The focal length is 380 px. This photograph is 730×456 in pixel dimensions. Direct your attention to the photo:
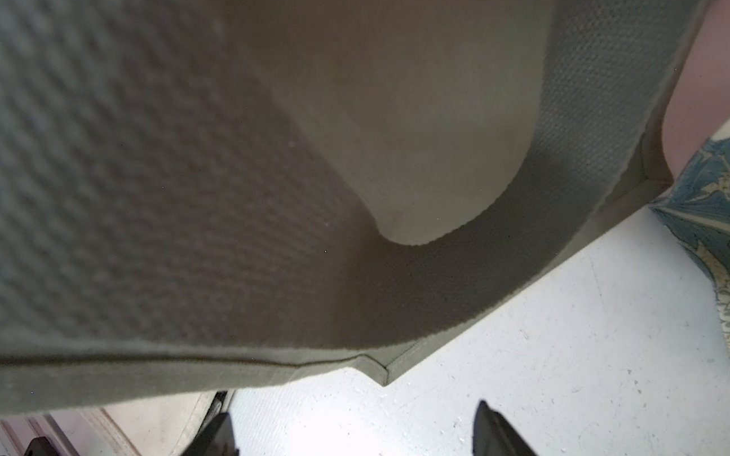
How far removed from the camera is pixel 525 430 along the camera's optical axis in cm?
26.4

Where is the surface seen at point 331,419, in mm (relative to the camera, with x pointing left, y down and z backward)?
(28, 146, -315)

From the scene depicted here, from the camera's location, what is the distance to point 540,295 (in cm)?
27.8

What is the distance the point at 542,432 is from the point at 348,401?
14.3 centimetres

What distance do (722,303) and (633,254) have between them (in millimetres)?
54

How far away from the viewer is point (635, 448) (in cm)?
24.0

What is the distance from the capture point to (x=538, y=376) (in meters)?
0.268

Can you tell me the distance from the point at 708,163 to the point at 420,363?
0.212 meters

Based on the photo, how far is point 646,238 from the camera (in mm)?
262

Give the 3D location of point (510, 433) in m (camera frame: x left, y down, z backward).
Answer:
(-0.032, 0.042, -0.085)

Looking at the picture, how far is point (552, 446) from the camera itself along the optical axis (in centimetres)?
25.6

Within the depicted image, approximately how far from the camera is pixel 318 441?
314 mm

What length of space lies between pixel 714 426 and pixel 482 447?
0.228 m

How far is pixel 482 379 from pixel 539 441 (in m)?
0.049

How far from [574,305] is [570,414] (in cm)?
6.7

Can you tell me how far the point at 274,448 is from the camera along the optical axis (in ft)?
1.074

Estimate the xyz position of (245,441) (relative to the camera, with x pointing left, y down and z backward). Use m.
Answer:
(0.106, 0.176, -0.339)

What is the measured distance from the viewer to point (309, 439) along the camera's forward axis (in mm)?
318
